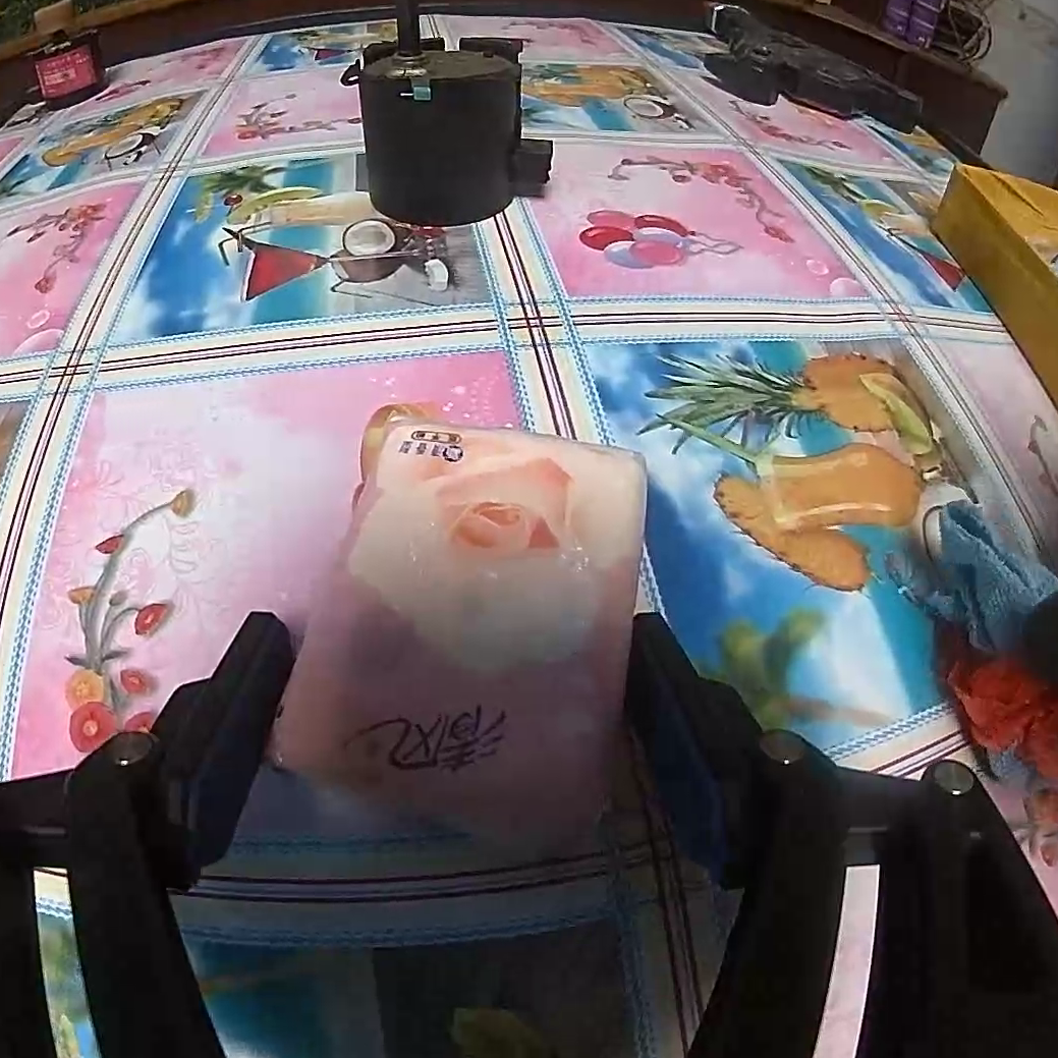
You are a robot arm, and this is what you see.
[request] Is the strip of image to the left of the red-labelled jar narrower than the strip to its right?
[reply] yes
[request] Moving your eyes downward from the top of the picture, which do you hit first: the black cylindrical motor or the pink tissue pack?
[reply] the black cylindrical motor
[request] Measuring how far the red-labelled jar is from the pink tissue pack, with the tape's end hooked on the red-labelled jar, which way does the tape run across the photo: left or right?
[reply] right
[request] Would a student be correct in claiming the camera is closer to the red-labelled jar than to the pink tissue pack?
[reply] no
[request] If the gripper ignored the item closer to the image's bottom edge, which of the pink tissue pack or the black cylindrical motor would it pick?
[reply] the black cylindrical motor
